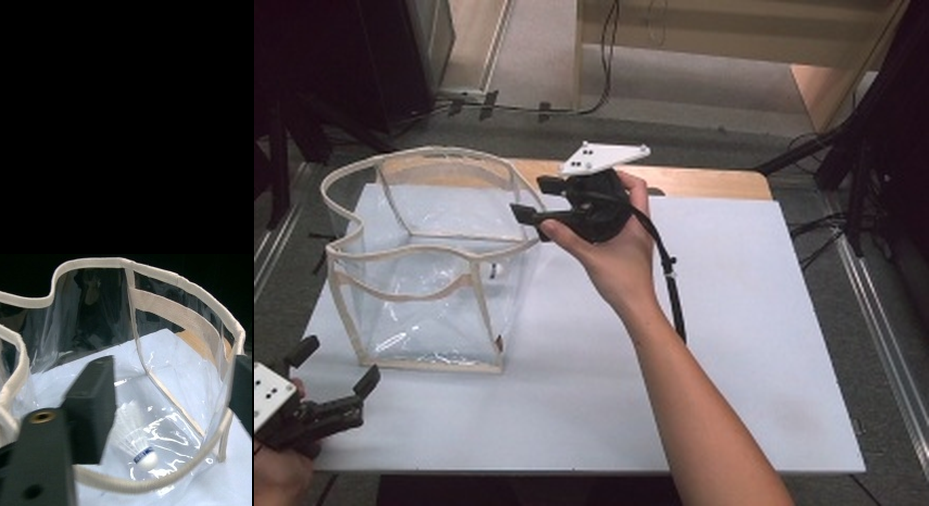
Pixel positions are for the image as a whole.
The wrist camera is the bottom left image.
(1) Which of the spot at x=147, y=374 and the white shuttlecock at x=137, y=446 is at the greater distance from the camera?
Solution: spot at x=147, y=374
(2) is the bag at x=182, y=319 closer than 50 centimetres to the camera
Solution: yes
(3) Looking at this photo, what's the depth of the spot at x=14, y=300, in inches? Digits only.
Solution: 9.9
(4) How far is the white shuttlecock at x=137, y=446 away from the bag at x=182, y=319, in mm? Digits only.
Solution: 185
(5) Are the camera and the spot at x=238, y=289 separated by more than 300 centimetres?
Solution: no
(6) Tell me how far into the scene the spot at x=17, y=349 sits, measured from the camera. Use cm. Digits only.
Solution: 19.5
